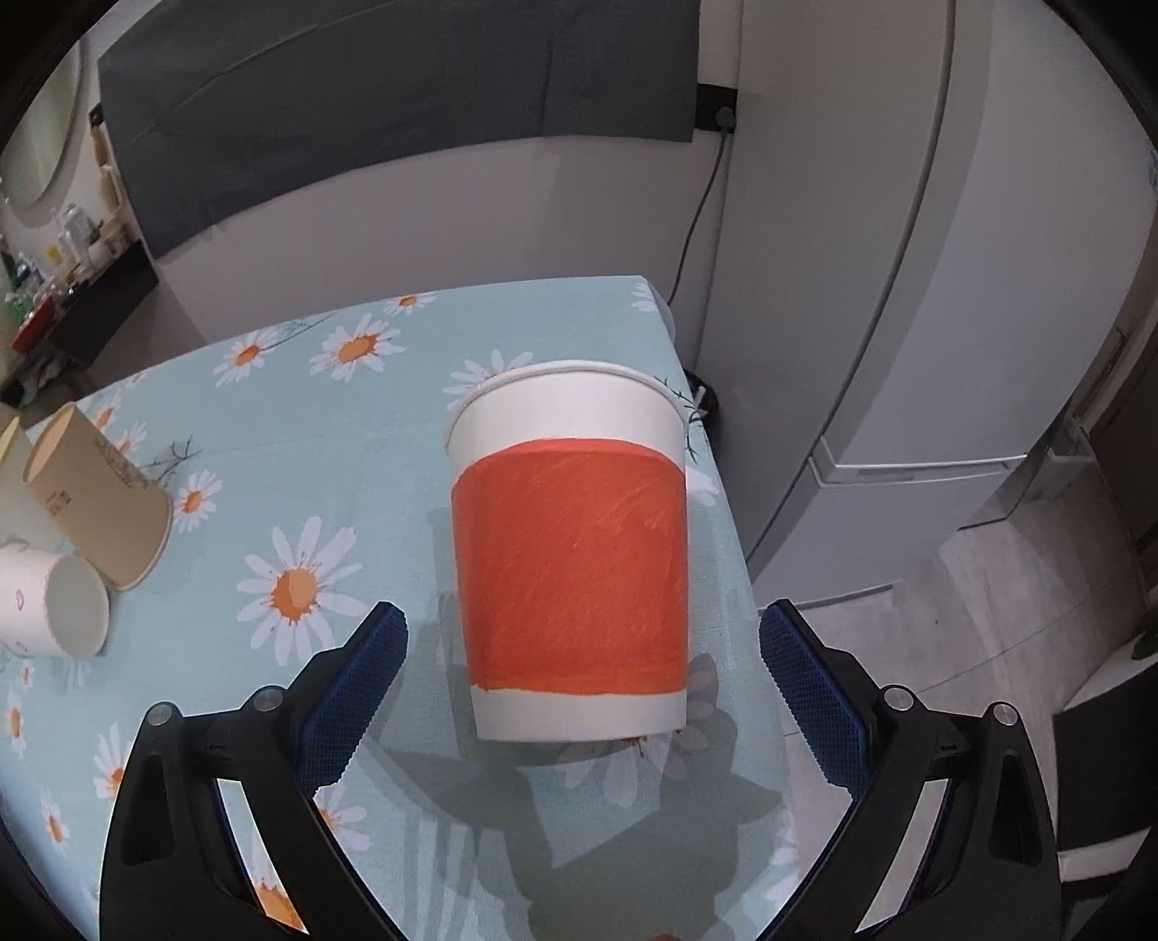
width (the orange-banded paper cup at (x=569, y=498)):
5.5 cm
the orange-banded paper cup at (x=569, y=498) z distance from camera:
9.2 cm
